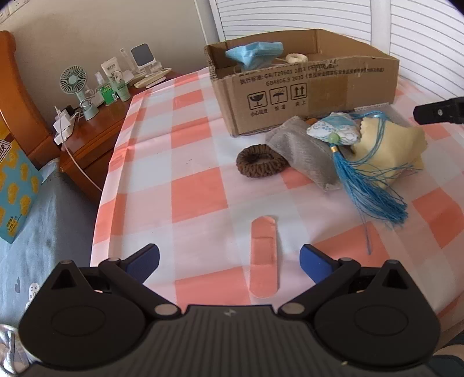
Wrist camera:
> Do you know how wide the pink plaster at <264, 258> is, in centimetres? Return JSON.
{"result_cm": 2.0}
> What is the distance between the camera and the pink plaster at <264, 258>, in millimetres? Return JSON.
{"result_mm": 157}
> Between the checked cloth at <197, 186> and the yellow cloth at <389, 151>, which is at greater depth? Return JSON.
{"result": "checked cloth"}
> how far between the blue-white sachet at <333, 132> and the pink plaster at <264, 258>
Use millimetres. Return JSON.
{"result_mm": 121}
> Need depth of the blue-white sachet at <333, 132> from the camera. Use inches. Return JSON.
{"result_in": 6.6}
